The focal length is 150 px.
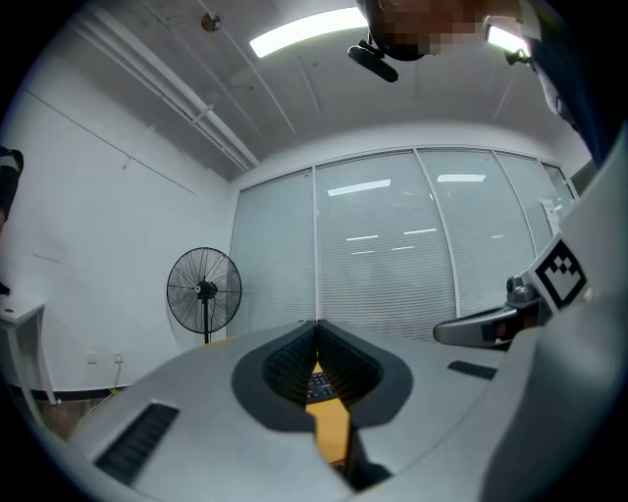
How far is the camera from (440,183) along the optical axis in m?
1.009

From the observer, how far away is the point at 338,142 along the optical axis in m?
1.458

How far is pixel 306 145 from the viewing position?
1.590 m

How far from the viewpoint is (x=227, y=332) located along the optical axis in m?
1.344

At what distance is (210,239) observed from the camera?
1.491 m

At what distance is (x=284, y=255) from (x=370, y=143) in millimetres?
1474

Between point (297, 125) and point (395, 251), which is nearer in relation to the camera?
point (395, 251)

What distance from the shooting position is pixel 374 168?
4.128 ft

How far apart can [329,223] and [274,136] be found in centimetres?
170.9

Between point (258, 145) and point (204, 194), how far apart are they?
3.669 feet

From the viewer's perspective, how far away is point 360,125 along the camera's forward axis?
4.688ft

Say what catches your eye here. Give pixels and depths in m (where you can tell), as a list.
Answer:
- standing fan (203,292): 1.084 m
- keyboard (316,385)

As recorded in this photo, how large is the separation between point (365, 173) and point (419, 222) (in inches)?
26.31

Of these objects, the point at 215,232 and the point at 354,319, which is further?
the point at 215,232

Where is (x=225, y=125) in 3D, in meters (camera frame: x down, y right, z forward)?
(-1.338, -0.964, 1.160)

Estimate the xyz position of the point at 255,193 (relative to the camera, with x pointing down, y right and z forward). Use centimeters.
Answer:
(-69.2, -72.5, 166.7)

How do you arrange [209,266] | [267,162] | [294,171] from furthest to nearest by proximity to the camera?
[267,162]
[294,171]
[209,266]

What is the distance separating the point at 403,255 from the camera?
1.016 metres
